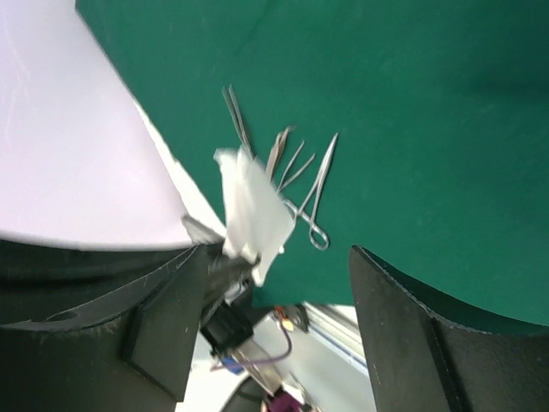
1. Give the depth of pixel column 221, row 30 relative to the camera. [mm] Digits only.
307
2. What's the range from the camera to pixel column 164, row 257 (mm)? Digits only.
160
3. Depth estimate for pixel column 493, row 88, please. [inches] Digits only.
6.7
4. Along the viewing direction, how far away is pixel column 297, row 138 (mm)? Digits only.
312
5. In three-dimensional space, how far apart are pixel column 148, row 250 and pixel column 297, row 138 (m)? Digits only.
0.191
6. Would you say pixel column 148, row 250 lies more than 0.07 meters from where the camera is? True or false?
True.
